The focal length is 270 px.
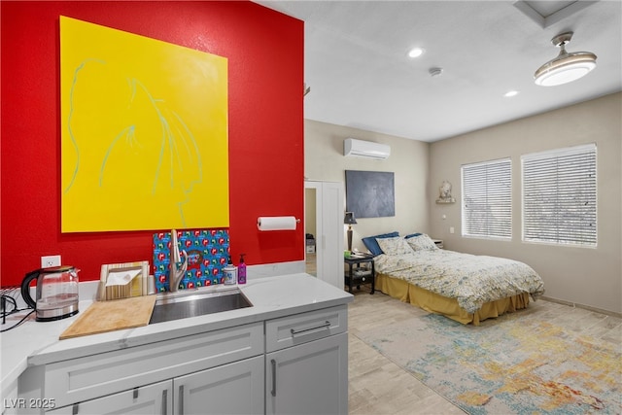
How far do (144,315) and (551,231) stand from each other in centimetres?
522

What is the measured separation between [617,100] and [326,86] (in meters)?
3.69

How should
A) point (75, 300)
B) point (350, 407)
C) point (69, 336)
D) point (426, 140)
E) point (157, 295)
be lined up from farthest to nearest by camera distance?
point (426, 140) → point (350, 407) → point (157, 295) → point (75, 300) → point (69, 336)

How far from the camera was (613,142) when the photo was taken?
3.49 meters

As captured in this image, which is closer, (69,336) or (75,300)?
(69,336)

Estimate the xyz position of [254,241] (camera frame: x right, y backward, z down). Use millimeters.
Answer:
(-402, -1938, 241)

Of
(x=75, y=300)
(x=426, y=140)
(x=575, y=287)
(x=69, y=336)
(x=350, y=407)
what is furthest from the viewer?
(x=426, y=140)

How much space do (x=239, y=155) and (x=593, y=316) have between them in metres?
4.77

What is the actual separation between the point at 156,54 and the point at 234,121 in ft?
1.87

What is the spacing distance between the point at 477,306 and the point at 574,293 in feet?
6.40

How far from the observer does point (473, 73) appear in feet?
9.65

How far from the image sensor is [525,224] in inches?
173

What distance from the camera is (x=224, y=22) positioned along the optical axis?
1864 mm

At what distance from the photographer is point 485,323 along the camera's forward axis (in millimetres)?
3344

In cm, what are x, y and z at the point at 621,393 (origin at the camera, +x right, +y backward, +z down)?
(236, -209, 141)

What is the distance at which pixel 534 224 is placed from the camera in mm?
4305

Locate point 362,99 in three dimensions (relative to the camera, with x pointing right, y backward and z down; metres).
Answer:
(0.68, -3.65, -1.44)

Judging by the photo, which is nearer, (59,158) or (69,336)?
(69,336)

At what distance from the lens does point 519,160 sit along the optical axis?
14.5 ft

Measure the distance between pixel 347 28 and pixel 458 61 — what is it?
126 centimetres

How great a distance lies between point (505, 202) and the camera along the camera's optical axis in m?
4.68

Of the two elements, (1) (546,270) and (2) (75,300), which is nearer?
(2) (75,300)

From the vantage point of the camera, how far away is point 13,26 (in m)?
1.39
